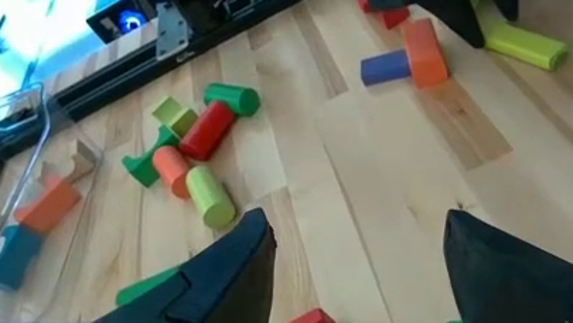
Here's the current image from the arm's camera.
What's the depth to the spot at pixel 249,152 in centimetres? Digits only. 46.4
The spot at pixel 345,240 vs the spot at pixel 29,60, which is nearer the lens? spot at pixel 345,240
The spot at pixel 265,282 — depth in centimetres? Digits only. 9.2
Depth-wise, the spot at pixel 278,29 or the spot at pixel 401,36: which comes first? spot at pixel 401,36
